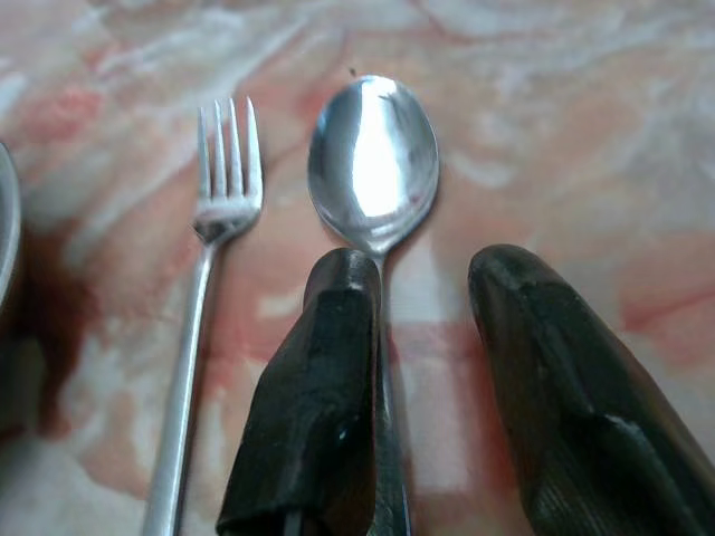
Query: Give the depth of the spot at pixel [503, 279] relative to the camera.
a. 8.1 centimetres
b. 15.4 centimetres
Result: a
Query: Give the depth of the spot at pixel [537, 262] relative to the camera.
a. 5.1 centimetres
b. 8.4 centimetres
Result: b
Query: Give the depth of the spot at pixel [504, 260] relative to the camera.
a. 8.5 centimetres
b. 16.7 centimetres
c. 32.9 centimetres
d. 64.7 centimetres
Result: a
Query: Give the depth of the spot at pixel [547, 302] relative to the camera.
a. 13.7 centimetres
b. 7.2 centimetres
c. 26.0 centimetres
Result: b
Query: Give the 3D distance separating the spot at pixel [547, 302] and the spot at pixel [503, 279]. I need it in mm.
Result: 11 millimetres
